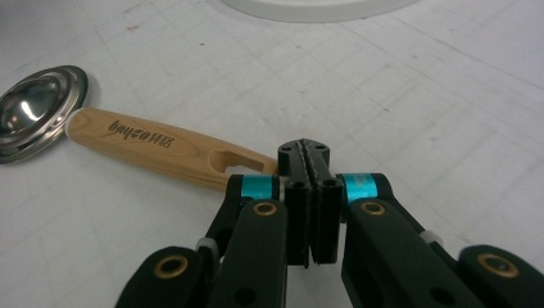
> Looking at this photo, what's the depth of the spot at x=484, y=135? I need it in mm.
121
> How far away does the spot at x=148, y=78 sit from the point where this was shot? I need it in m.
0.175
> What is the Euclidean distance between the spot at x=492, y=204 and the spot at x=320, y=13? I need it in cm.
13.7
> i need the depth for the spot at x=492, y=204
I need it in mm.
106
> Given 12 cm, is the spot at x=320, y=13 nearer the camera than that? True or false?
False
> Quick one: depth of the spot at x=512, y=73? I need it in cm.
13.5
